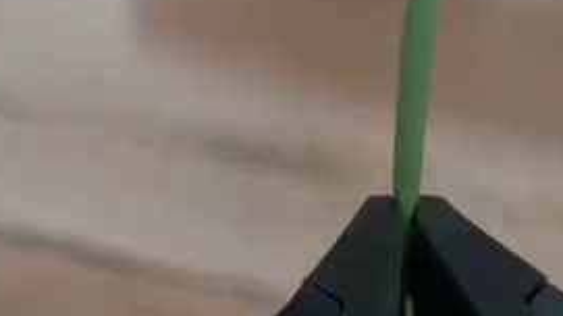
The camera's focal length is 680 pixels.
**Judging by depth only, is the surface at (478, 115) nearer to the viewer than the surface at (391, 211)? Yes or no?**
No

**Is the surface at (383, 136) more than 10 centimetres from where the picture was taken? Yes or no?**
Yes

**Between the surface at (370, 273) and the surface at (424, 69), which is further from where the shot was taken?**
surface at (424, 69)

**How much is the distance from the surface at (391, 211) to the surface at (478, 115) (centimeters)? Number only.**
7.0

**Q: distance between the surface at (559, 192) and the surface at (370, 273) (centimeters)? Number only.**
10.5

